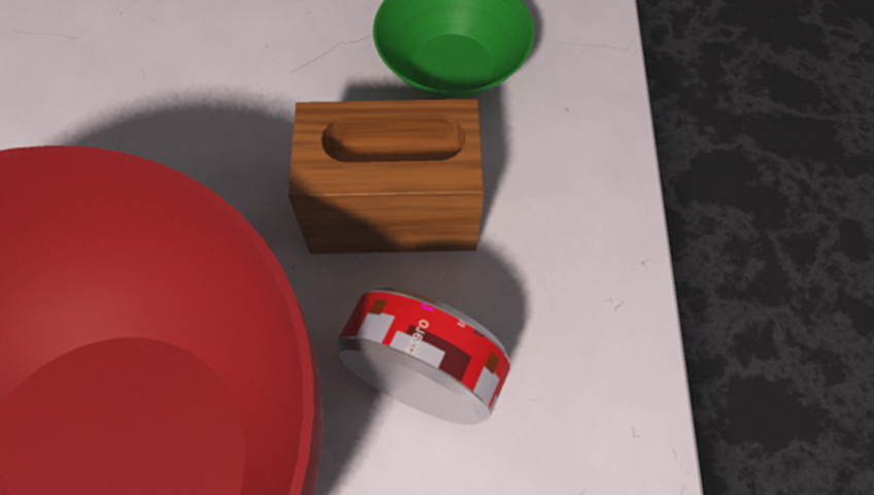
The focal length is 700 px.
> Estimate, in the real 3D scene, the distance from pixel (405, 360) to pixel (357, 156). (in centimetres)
approx. 14cm
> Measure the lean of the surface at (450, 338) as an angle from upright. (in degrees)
approx. 71°
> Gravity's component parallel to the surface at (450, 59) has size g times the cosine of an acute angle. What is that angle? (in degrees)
approx. 90°
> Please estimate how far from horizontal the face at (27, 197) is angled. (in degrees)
approx. 84°
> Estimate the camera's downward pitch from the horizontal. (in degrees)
approx. 64°
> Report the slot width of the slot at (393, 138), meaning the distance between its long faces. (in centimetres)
approx. 3cm
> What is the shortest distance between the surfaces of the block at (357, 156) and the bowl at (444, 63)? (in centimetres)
approx. 3cm
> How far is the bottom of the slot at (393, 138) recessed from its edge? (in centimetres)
approx. 2cm
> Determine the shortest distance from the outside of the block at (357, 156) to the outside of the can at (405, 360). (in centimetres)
approx. 5cm
